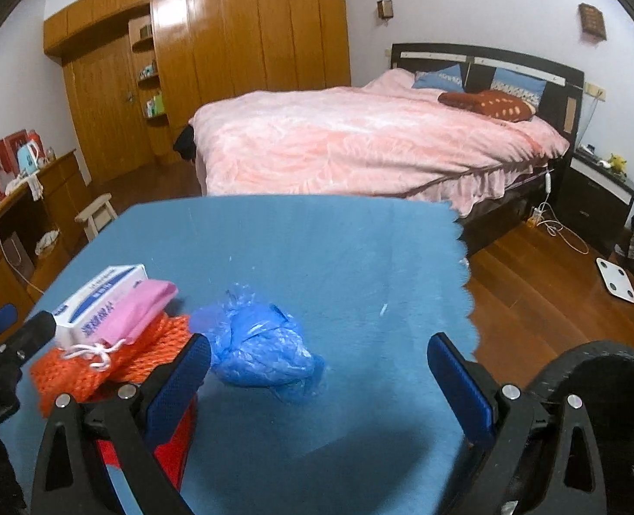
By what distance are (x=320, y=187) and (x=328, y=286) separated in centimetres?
32.4

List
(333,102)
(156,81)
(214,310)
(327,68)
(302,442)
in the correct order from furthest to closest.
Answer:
(327,68), (156,81), (333,102), (214,310), (302,442)

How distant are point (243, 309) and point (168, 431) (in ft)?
0.381

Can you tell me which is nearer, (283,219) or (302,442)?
(302,442)

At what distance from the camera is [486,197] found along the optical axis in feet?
2.655

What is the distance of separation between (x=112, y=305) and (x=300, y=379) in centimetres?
16.0

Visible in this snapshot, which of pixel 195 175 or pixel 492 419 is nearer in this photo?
pixel 492 419

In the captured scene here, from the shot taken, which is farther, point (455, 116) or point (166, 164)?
point (166, 164)

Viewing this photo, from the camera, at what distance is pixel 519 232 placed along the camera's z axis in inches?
42.12

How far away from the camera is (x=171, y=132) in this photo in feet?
7.701

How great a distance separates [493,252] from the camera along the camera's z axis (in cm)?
97.3

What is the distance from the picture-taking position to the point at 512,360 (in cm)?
60.3

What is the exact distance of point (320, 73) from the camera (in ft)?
8.824

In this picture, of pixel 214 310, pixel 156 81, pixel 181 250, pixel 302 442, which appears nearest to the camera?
pixel 302 442

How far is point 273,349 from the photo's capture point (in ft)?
0.515

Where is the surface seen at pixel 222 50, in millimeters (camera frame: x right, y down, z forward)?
(-1006, -2196, 2050)

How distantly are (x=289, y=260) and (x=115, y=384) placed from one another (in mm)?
209

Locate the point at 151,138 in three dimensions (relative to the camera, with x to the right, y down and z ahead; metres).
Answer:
(-1.905, -1.386, 2.416)

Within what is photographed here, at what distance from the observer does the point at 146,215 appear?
0.407m

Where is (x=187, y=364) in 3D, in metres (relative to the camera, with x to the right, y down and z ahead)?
(-0.050, 0.041, 0.088)

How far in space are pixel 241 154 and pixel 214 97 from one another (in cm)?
255.3

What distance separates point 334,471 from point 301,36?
11.419 feet

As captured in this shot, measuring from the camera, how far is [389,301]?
0.715 feet
